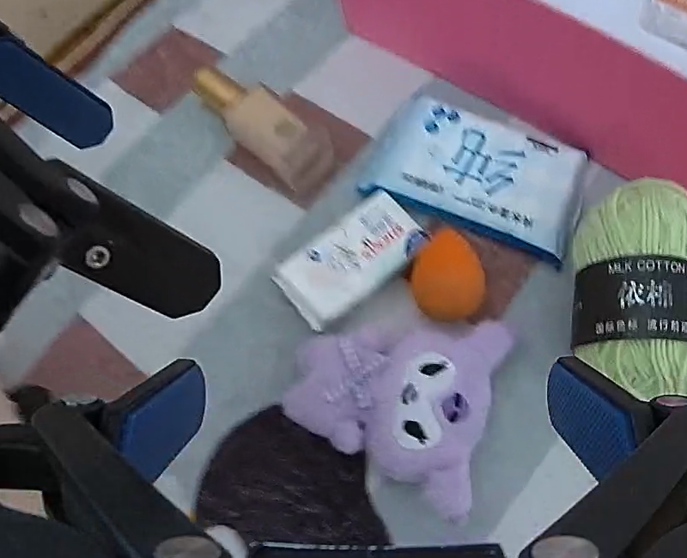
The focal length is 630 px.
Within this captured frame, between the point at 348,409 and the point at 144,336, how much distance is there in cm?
13.4

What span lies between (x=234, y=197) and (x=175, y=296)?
257mm

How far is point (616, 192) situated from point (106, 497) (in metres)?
0.297

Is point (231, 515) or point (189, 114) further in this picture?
point (189, 114)

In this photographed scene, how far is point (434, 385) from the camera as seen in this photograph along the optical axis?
30.3 centimetres

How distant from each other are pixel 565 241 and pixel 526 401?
0.097 meters

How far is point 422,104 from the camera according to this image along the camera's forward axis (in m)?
0.387

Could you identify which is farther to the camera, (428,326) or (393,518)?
(428,326)

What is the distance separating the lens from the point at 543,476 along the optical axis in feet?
1.030

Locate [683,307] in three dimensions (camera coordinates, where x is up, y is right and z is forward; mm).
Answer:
(-16, 158, 268)

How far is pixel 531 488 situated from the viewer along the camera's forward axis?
31.2 centimetres

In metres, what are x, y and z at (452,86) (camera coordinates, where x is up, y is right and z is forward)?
(0.130, 0.073, 0.414)

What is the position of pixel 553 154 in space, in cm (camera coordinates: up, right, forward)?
(7.4, 12.7, 36.7)

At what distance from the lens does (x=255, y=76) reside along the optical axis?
431mm

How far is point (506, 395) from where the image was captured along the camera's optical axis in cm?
33.2

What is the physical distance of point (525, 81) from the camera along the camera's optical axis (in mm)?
363

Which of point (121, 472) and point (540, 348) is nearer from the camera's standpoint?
point (121, 472)

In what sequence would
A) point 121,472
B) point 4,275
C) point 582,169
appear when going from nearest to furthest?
1. point 121,472
2. point 4,275
3. point 582,169

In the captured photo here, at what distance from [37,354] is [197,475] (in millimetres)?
131

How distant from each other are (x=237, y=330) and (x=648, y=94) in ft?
0.860

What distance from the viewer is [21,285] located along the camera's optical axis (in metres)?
0.095

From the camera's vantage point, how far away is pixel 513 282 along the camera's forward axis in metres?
0.356

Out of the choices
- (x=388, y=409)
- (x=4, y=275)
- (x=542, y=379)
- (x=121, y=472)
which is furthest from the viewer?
(x=542, y=379)
